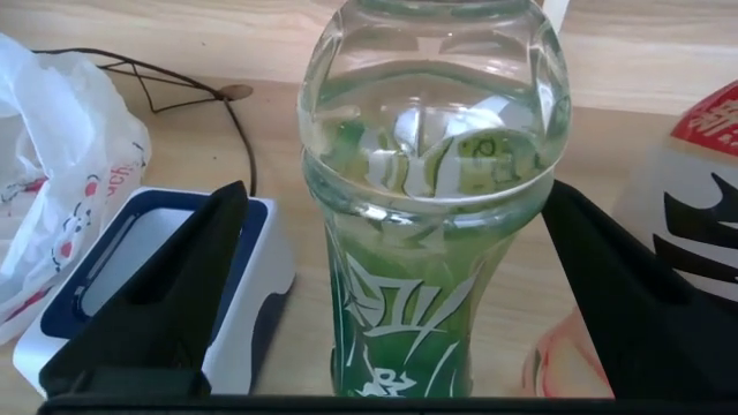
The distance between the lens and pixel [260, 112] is 44 cm.
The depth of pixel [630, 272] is 9 cm.
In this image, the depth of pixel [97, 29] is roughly 50 cm.
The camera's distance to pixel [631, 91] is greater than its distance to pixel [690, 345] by 35 cm.
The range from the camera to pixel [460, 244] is 8 cm.
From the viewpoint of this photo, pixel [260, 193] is 33 cm away.
